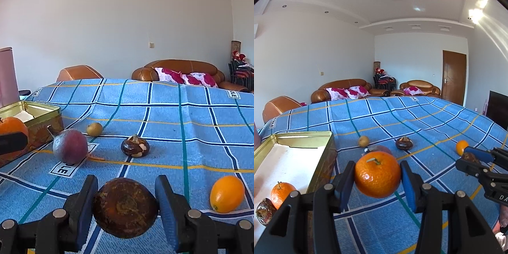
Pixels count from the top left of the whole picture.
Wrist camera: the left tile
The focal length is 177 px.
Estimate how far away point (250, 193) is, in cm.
15.9
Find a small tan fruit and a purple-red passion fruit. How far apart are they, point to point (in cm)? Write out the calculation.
Small tan fruit: pixel (94, 129), depth ~ 30.9 cm
Purple-red passion fruit: pixel (70, 145), depth ~ 21.9 cm
Gap in the image plane ~ 2.9 cm
Depth gap = 30.9 - 21.9 = 9.0 cm
Total distance = sqrt(gap in the image plane**2 + depth gap**2) = sqrt(2.9**2 + 9.0**2) = 9.5 cm
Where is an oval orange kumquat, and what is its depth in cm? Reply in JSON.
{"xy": [227, 194], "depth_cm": 13.8}
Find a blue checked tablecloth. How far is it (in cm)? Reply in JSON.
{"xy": [223, 120], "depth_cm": 34.6}
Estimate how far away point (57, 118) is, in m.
0.312
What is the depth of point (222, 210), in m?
0.137
